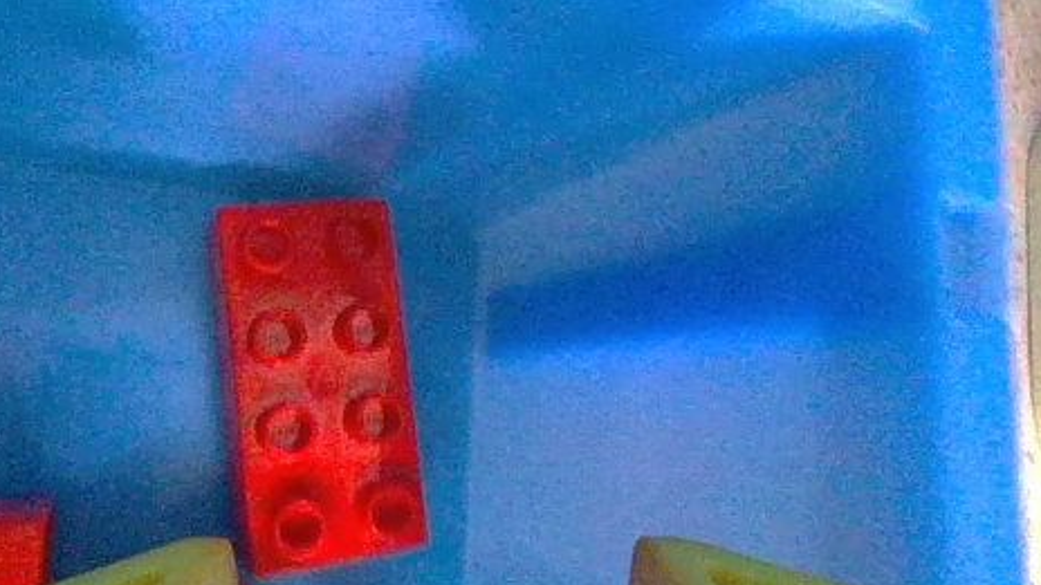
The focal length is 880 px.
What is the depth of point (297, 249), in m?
0.157
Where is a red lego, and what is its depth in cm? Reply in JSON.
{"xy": [315, 355], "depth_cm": 15.7}
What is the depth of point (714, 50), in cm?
10.3
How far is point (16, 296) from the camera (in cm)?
15.9
